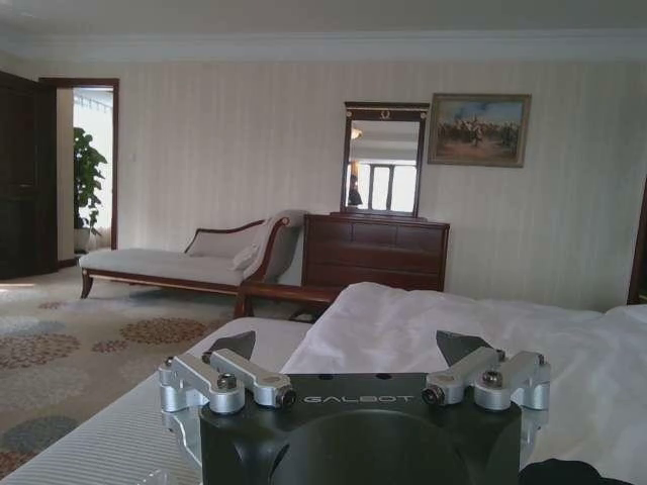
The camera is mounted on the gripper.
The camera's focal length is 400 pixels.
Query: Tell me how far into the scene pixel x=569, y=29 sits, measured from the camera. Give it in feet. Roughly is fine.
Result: 10 feet.
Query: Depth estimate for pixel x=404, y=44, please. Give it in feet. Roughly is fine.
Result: 11 feet.
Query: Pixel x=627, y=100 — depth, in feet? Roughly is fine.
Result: 10 feet.
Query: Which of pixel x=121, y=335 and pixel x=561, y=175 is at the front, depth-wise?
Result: Pixel x=121, y=335.
